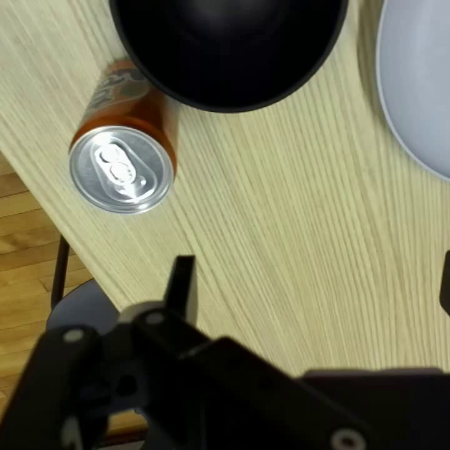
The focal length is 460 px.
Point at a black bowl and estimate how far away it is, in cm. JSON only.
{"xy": [228, 54], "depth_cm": 28.9}
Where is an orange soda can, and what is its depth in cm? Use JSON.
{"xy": [122, 163], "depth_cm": 23.5}
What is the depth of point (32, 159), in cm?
34.4
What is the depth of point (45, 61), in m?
0.303
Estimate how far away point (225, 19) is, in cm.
28.1
